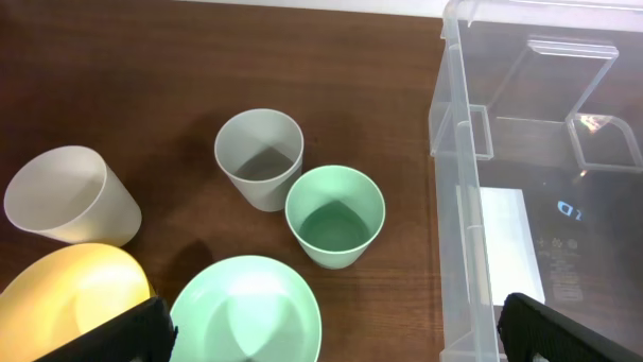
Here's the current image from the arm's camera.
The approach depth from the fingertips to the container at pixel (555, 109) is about 338 millimetres.
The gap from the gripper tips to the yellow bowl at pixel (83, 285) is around 323 millimetres.
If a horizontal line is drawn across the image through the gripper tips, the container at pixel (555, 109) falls above it.
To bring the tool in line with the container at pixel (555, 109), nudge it right.
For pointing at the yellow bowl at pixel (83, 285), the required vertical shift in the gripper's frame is down.
